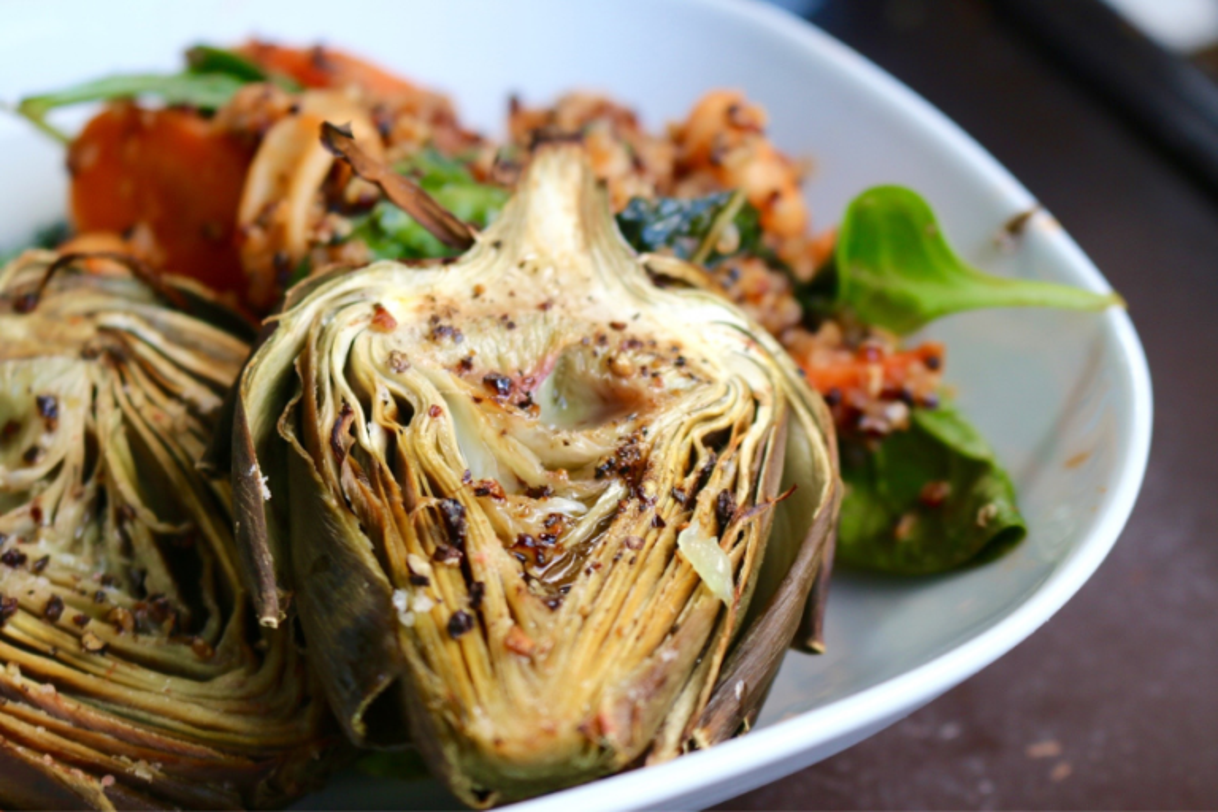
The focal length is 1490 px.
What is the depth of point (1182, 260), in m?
0.333
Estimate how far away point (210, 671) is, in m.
0.203
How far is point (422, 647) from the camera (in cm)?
17.8
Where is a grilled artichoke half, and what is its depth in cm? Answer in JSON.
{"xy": [535, 497], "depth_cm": 19.1}
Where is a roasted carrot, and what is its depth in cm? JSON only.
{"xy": [164, 187], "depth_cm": 26.7}
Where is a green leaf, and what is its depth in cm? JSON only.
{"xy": [925, 268], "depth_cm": 25.0}
